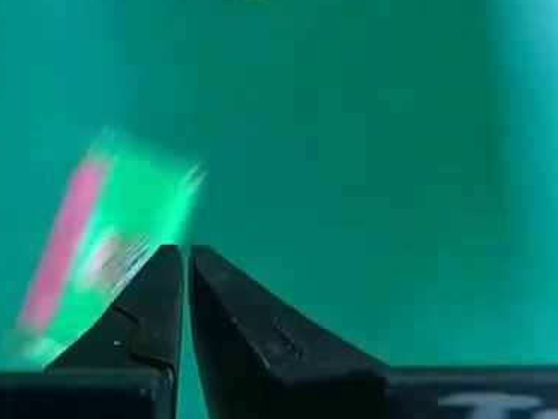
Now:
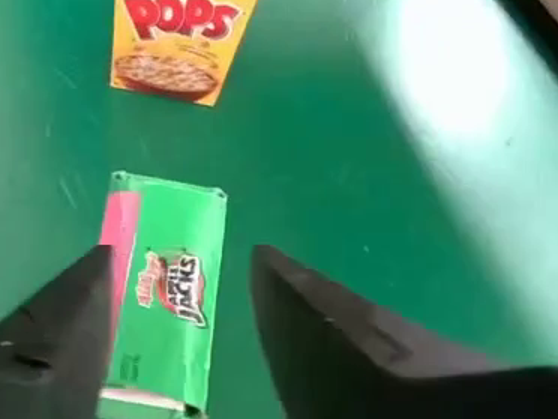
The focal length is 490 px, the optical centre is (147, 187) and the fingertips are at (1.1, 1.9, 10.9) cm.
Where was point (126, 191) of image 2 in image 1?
[95, 164]
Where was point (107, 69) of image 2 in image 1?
out of view
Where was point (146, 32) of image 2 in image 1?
out of view
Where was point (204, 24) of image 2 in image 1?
out of view
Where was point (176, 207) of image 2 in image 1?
[140, 192]
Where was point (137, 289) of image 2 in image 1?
[89, 264]
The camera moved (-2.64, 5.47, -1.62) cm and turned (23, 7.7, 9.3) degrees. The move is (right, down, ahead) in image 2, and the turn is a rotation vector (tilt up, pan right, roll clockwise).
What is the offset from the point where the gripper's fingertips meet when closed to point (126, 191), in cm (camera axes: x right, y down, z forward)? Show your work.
Same point in image 1: (95, 164)
Lens distortion: small
With the camera's turn undone = (95, 164) rotated by (-23, -7.7, -9.3) degrees = (34, 386)
Disparity in y = 386 - 191 = 195 px
Pixels from centre = 386 - 187 = 199 px
Depth = (focal length * move down - pixels from centre * move ahead) / disparity = (490 * 5.47 - 199 * (-1.62)) / 195 = (2680.3 - (-322.38)) / 195 = 3002.68 / 195 = 15.4 cm
Right of the camera = (x - centre x) * depth / focal length = (126 - 147) * 15.4 / 490 = -0.7 cm
Down from the camera = (y - centre y) * depth / focal length = (191 - 187) * 15.4 / 490 = 0.1 cm
Offset = (right, down, depth) - fingertips = (-0.7, 0.1, 15.4) - (1.1, 1.9, 10.9) = (-1.8, -1.8, 4.5) cm
Between the fingers? no
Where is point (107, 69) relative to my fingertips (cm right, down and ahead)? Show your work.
Same point in image 1: out of view, so can't triangulate
Depth ~ 33.3 cm
Right of the camera = (x - centre x) * depth / focal length = (107 - 147) * 33.3 / 490 = -2.7 cm
Down from the camera = (y - centre y) * depth / focal length = (69 - 187) * 33.3 / 490 = -8.0 cm
Offset = (right, down, depth) - fingertips = (-2.7, -8.0, 33.3) - (1.1, 1.9, 10.9) = (-3.8, -9.9, 22.4) cm
Between the fingers? no
